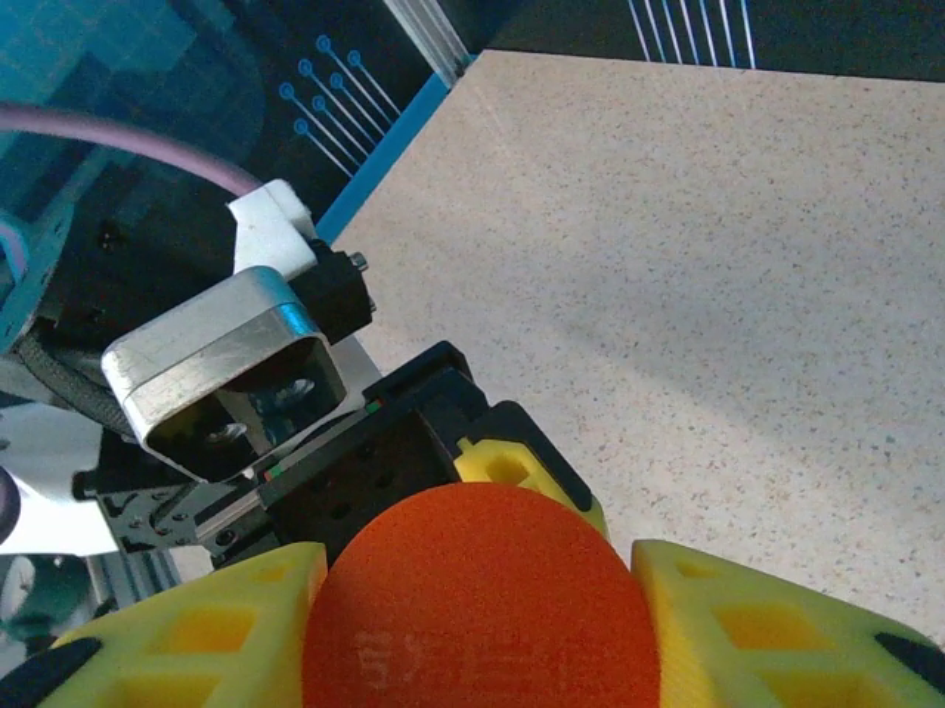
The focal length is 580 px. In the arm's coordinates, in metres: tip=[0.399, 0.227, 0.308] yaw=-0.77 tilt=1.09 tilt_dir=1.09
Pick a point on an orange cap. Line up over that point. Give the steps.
Orange cap: at (477, 596)
Spot straight below the gripper: (483, 574)
Offset right in the picture ≈ 0.008 m
Offset up in the picture ≈ -0.006 m
Picture right, in the arm's axes = (cos(yaw), sin(yaw)) = (cos(-0.77), sin(-0.77)) = (0.718, -0.696)
Picture up, in the arm's axes = (-sin(yaw), cos(yaw)) = (0.696, 0.718)
Move = offset right * picture right + offset up * picture up = 0.008 * (0.718, -0.696) + (-0.006) * (0.696, 0.718) = (0.002, -0.010) m
Goal = tip + move = (0.399, 0.227) + (0.002, -0.010) = (0.401, 0.217) m
Distance to move = sqrt(0.002^2 + (-0.010)^2) = 0.010 m
Lined up before the move (within 0.02 m)? 0.010 < 0.02, so yes
